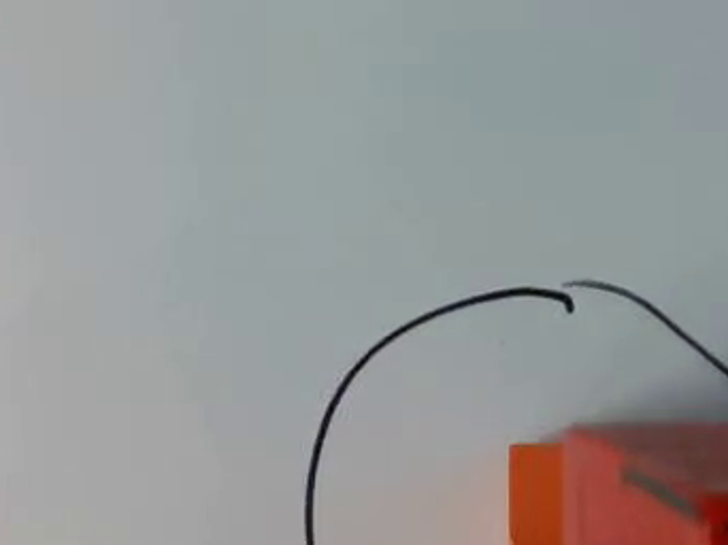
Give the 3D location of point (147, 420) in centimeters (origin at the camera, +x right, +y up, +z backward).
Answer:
(-4.8, -3.3, -29.4)

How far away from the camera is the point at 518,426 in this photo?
282mm

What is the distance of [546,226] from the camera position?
29.1 centimetres

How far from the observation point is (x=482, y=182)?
0.970 ft

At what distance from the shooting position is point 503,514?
0.279 m

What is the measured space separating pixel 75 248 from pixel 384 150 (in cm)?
7.5

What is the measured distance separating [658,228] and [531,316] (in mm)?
35

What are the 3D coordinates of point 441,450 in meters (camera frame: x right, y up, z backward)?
(0.017, -0.039, -0.284)

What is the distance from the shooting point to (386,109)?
30.2 cm

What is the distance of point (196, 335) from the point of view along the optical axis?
29.6 cm

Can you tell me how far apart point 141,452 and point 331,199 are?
7.1 centimetres

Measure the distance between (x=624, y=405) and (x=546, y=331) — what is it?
2.3cm

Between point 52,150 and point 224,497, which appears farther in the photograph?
point 52,150

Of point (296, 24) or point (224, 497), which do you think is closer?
point (224, 497)

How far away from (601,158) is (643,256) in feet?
0.080

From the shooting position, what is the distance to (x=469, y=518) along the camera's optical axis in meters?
0.280

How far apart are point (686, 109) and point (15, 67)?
6.21 inches

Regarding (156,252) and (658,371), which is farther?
(156,252)

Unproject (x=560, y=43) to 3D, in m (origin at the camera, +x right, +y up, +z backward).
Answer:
(0.045, 0.053, -0.301)

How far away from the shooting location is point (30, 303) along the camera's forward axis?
0.303 m

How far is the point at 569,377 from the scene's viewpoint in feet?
0.930
